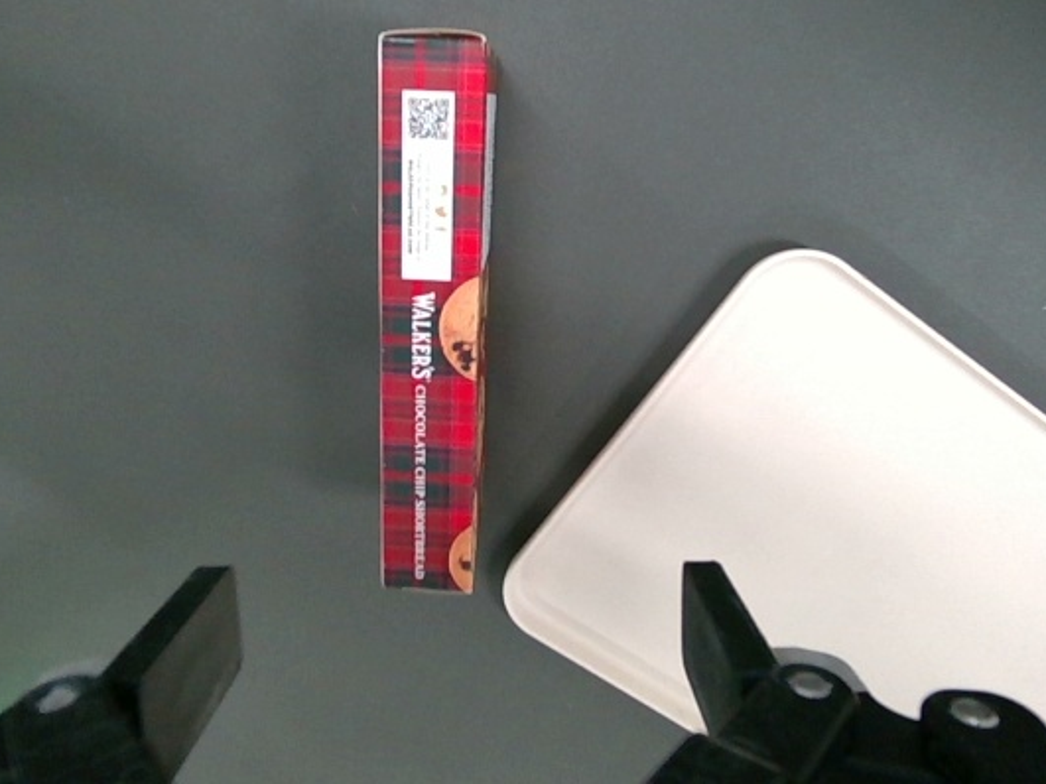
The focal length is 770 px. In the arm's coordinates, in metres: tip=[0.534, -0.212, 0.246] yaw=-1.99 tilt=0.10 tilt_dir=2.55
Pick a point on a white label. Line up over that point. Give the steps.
White label: at (430, 188)
Going straight down, the gripper lands at: (485, 346)
Gap right in the image ≈ -0.020 m
Gap up in the image ≈ 0.065 m
Image right, in the arm's axes = (cos(yaw), sin(yaw)) = (cos(-1.99), sin(-1.99)) = (-0.407, -0.913)
Image up, in the arm's axes = (-sin(yaw), cos(yaw)) = (0.913, -0.407)
Move = gap right × image right + gap up × image up = -0.020 × (-0.407, -0.913) + 0.065 × (0.913, -0.407) = (0.067, -0.008) m
New position = tip + move = (0.534, -0.212) + (0.067, -0.008) = (0.601, -0.220) m
Length of the move = √(0.067² + (-0.008)²) = 0.067 m
Already lined up (within 0.02 m)? 0.067 ≥ 0.02, so no
